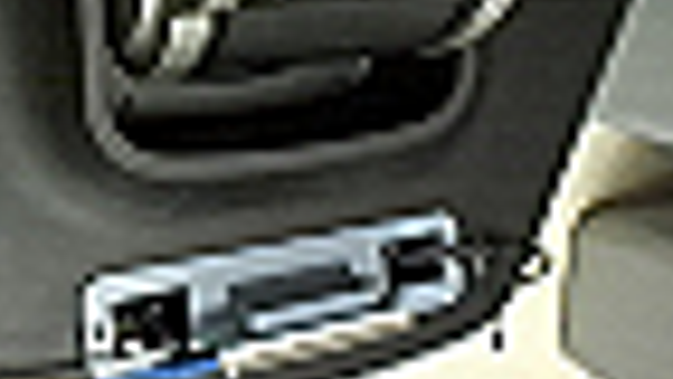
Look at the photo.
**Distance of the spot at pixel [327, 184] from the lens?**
47.6 centimeters or so.

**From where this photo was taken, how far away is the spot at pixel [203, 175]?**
It's 40.1 centimeters away.

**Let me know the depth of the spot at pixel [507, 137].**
It's roughly 54.5 centimeters from the lens.

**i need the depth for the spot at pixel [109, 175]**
39.9 centimeters, roughly.

